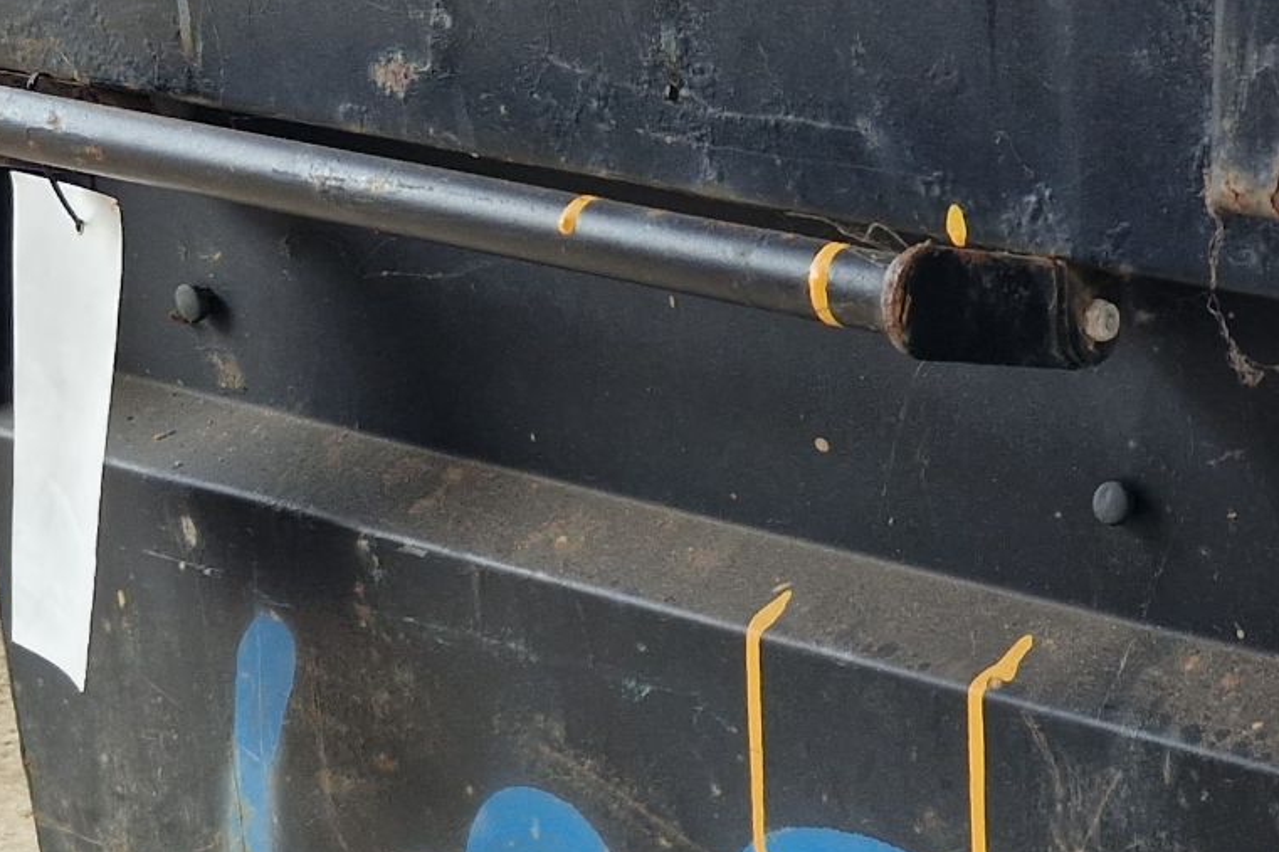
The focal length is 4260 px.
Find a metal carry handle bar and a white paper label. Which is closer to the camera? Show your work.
Metal carry handle bar: at (530, 220), depth ≈ 114.5 cm
White paper label: at (59, 410), depth ≈ 129.8 cm
Compare the depths: 114.5 < 129.8
Answer: metal carry handle bar
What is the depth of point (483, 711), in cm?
126.2
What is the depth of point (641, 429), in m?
1.21
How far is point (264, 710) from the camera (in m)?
1.31
